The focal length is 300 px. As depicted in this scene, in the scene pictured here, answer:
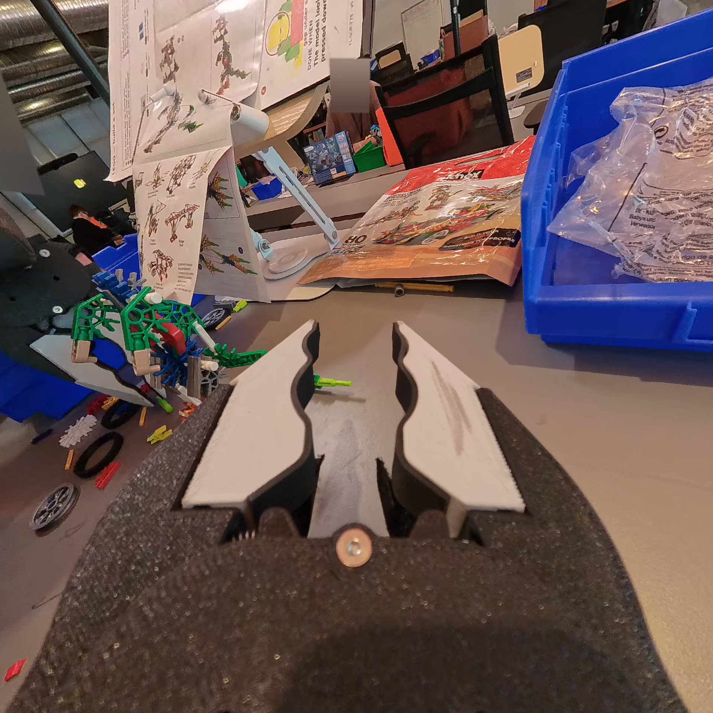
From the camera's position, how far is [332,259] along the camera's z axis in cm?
38.2

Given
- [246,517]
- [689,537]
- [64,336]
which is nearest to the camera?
[246,517]

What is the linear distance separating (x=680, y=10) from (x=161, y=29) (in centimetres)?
368.4

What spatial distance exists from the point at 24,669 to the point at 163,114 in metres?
0.485

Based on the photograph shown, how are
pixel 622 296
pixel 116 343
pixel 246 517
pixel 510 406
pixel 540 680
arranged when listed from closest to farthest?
1. pixel 540 680
2. pixel 246 517
3. pixel 622 296
4. pixel 510 406
5. pixel 116 343

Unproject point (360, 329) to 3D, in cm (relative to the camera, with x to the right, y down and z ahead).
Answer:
(0.3, -2.5, 28.4)

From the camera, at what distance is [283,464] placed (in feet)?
0.228

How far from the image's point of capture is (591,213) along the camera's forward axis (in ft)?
0.604

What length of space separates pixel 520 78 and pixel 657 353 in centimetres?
199.2

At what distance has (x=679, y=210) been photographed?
167mm

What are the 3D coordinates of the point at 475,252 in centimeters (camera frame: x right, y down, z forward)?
(10.5, -9.2, 26.4)

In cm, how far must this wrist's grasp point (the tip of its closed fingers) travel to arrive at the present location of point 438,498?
10.0

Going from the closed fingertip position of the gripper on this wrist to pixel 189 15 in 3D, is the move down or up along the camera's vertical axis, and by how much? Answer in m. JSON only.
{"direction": "up", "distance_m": 0.330}

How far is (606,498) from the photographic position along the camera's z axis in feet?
0.443

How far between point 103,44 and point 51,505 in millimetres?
7154

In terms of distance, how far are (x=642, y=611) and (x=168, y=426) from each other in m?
0.336

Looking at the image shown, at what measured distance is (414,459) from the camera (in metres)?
0.071

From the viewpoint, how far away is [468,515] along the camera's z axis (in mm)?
62

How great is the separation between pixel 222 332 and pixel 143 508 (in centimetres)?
34.9

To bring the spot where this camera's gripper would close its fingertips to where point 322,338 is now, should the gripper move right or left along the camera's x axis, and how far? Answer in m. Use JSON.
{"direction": "left", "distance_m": 0.035}

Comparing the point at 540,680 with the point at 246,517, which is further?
the point at 246,517

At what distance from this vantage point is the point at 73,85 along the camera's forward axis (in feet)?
16.312

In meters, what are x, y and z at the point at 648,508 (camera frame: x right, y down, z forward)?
(0.125, 0.065, 0.128)

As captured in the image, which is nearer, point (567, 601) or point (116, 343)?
point (567, 601)

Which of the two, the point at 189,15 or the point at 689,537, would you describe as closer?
the point at 689,537

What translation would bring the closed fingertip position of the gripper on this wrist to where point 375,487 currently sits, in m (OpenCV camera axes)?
(0.011, 0.092, 0.023)

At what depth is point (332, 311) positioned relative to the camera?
12.75 inches
